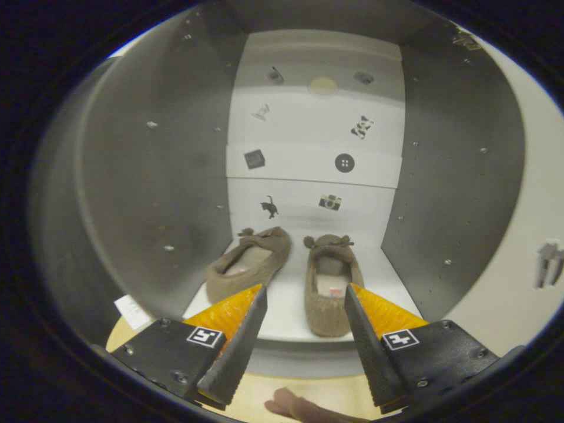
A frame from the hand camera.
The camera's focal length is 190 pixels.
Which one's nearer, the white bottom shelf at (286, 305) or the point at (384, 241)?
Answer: white bottom shelf at (286, 305)
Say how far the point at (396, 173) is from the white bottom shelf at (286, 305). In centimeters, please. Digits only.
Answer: 34.4
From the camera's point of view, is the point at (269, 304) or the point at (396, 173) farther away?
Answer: point at (396, 173)
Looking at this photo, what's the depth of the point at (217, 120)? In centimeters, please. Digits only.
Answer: 29.4
